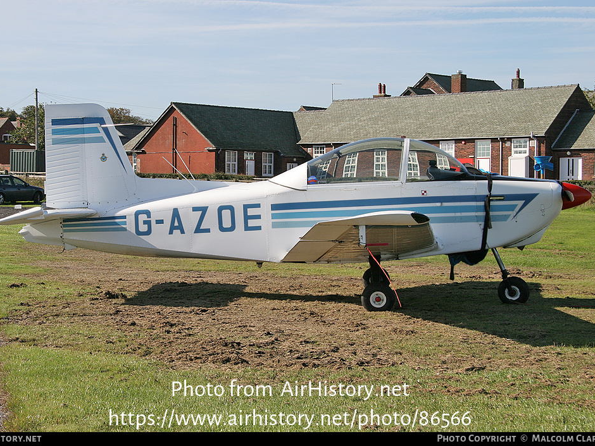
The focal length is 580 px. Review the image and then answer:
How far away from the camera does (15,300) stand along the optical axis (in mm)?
8919

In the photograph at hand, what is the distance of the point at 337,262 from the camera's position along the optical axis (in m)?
9.51

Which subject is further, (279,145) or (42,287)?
(279,145)

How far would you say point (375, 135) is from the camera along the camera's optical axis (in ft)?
149

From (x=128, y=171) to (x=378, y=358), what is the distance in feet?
18.5

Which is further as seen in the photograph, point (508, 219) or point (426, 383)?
point (508, 219)

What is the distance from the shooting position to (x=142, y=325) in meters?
7.73

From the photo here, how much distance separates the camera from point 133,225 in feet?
31.0

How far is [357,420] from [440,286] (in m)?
6.65

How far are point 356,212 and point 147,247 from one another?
3496mm

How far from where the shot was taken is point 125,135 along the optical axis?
7353cm

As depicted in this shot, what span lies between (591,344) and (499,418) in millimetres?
2944

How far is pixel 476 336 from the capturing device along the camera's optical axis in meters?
7.30

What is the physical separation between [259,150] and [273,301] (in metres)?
40.0

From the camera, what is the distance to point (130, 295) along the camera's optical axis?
31.8 ft

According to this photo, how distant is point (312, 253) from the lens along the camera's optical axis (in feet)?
29.1

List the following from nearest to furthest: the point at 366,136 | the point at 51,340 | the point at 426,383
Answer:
the point at 426,383 < the point at 51,340 < the point at 366,136

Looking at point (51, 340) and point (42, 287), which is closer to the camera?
point (51, 340)

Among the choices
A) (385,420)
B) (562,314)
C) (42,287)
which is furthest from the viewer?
(42,287)

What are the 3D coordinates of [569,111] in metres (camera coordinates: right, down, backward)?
(20.07, -8.26, -42.83)

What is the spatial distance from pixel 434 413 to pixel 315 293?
5.53m

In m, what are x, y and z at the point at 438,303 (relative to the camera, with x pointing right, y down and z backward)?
(2.30, 1.31, -9.42)

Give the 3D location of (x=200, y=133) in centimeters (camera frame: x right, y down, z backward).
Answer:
(-788, -728, -4702)
